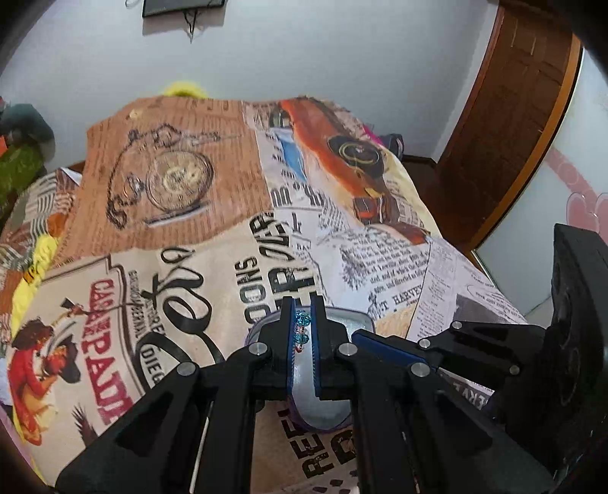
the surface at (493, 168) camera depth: 1250 millimeters
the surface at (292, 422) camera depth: 137 millimeters
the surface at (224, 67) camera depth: 880 millimeters
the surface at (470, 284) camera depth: 254 millimeters
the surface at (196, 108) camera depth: 472 millimeters
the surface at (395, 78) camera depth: 1169 millimeters
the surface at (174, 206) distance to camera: 341 millimeters
